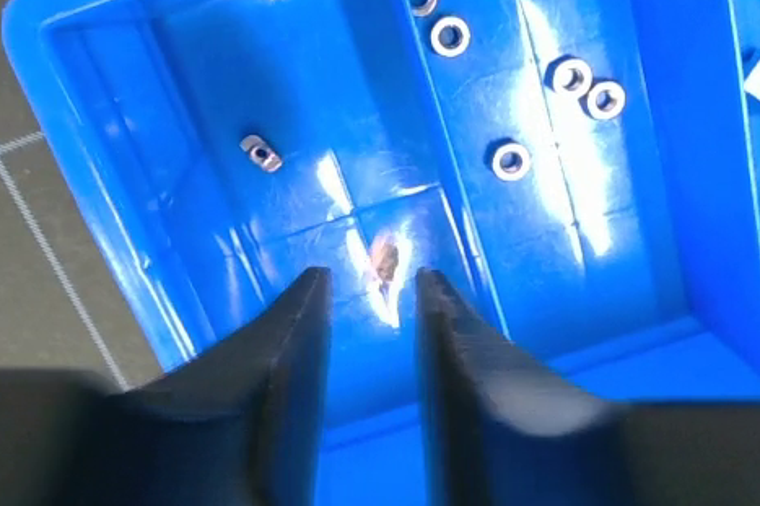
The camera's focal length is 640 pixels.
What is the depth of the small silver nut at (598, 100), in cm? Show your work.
Real span ~ 1.6 cm
Opposite edges: (583, 100), (625, 100)
Apparent span = 625 - 583 = 42 px
Depth = focal length * real span / apparent span = 640 * 1.6 / 42 = 24.4 cm
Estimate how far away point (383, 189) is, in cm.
24.0
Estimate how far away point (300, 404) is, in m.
0.093
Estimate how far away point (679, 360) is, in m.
0.247
